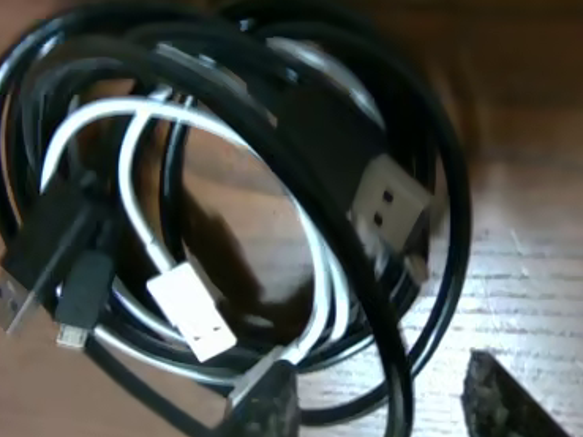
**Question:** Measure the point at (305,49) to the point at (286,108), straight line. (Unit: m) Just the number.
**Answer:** 0.017

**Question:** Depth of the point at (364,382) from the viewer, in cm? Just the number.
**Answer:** 14.8

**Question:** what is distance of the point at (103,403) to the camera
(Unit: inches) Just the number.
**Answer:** 7.5

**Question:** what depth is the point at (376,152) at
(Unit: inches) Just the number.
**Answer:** 3.8

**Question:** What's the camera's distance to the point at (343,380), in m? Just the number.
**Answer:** 0.151

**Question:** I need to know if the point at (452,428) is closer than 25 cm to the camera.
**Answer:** yes

